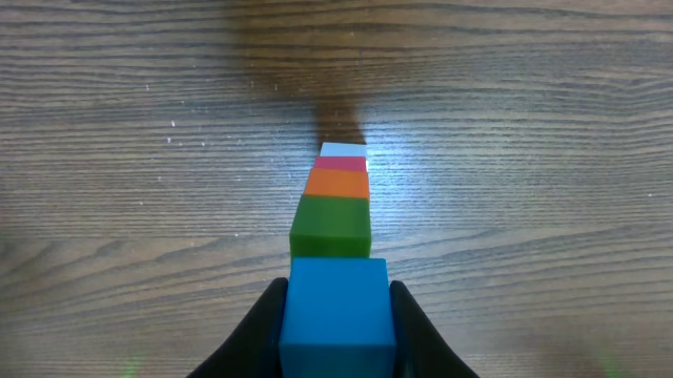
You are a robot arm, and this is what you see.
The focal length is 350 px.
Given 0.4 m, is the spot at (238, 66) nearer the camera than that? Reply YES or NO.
YES
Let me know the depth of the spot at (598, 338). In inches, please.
approximately 10.2 in
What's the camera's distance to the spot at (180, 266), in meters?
approximately 0.244 m
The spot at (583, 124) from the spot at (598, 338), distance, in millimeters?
approximately 175 mm
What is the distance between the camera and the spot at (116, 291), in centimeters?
approximately 25.7 cm
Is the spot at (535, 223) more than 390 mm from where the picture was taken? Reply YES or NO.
NO
